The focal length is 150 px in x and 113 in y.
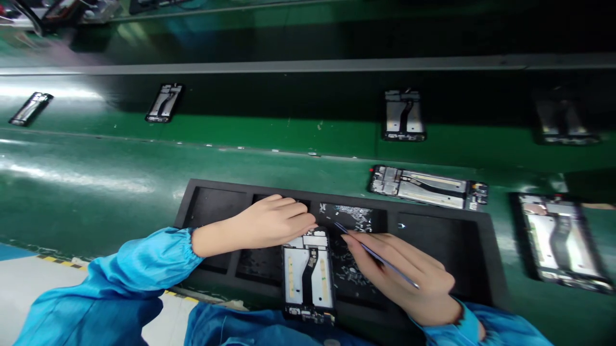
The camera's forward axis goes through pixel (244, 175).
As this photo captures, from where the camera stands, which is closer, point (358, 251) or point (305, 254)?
point (358, 251)

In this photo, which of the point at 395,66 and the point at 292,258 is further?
the point at 395,66

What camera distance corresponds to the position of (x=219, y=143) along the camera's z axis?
14.65 inches

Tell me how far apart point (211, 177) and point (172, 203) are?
117 mm

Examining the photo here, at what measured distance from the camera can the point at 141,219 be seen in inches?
12.96

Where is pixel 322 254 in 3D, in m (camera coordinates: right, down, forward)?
(0.123, 0.164, 0.240)

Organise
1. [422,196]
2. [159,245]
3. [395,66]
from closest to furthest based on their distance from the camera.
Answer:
[159,245], [422,196], [395,66]

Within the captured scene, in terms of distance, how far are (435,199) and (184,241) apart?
43.8cm

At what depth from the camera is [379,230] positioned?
0.861ft

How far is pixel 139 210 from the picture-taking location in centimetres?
33.9

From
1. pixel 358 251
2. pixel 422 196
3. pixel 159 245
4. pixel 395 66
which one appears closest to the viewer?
pixel 358 251

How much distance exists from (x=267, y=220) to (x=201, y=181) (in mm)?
170

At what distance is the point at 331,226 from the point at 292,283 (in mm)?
131

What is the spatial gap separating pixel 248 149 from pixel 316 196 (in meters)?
0.20

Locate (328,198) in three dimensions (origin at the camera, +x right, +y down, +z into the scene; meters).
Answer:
(0.146, 0.051, 0.266)

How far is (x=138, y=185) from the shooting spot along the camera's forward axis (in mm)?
364

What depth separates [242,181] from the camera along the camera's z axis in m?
0.32

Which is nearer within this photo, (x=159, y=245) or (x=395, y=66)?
(x=159, y=245)

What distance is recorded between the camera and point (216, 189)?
0.31m

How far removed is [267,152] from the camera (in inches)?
13.33

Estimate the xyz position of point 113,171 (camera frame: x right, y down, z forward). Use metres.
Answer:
(-0.330, -0.016, 0.386)

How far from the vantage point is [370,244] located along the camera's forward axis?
186 mm

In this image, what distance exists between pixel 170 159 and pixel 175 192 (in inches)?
4.20
